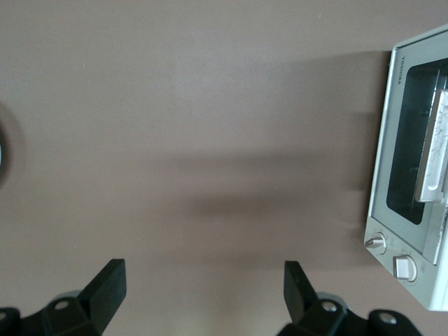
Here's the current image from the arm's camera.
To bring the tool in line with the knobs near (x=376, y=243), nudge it right.
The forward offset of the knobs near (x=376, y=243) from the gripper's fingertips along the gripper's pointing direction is 288 mm.
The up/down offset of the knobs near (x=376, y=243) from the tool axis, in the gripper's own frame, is 111 mm down.
